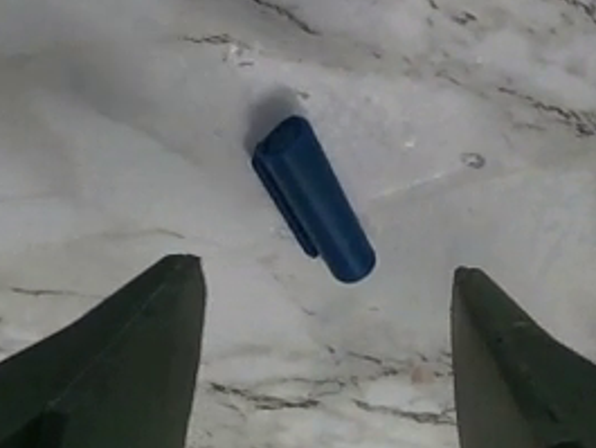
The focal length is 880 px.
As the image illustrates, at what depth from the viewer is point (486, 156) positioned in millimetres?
198

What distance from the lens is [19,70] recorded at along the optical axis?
0.16 metres

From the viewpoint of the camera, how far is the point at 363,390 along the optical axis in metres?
0.23

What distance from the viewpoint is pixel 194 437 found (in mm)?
230

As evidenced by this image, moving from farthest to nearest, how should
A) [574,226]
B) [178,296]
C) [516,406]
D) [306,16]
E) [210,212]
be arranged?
[574,226] > [210,212] > [306,16] > [178,296] > [516,406]

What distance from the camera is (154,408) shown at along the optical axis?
0.11 metres

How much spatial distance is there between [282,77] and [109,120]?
0.114ft

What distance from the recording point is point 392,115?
0.19m

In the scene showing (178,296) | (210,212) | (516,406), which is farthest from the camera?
(210,212)

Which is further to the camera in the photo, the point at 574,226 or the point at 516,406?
the point at 574,226

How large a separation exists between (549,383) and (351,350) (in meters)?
0.13

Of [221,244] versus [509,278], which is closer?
[221,244]

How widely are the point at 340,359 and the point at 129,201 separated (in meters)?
0.07

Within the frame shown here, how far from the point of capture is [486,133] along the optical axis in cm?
19.4

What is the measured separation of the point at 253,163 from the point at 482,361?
8.3cm

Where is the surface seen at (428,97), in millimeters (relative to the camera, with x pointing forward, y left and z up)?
(185, -28, 27)

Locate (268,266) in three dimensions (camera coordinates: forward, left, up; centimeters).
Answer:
(20.3, 0.6, -1.0)

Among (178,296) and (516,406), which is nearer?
(516,406)

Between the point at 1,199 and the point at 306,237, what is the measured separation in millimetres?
63

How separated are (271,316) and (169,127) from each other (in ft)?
0.19

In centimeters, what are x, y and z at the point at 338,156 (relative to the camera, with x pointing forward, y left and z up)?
(18.9, -0.9, 1.5)

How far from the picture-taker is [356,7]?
0.555 feet

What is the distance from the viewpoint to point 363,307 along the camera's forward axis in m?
0.22
